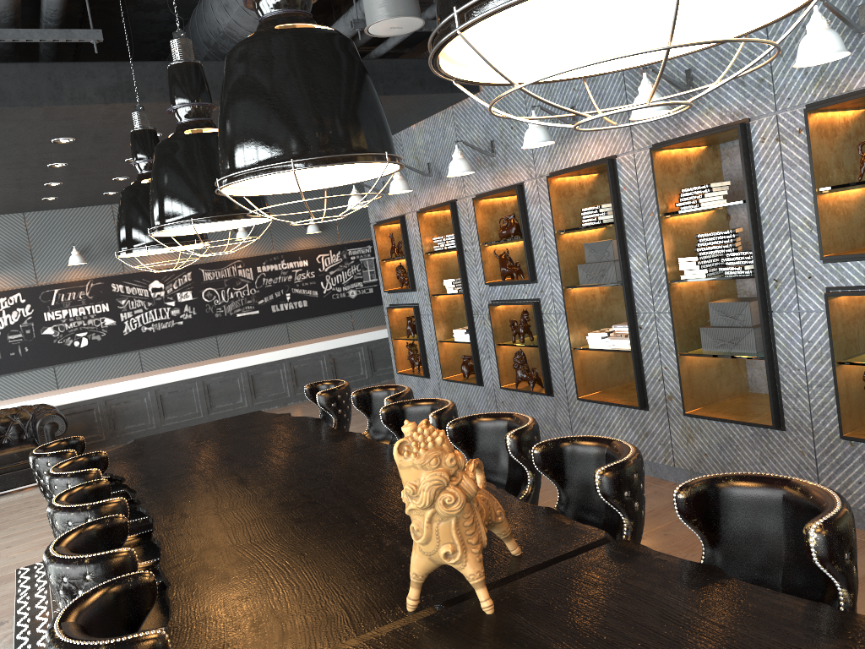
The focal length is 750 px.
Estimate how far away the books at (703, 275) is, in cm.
490.8
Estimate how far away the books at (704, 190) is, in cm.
486.4
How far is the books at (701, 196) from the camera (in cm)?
486.4
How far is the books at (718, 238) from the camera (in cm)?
479.5
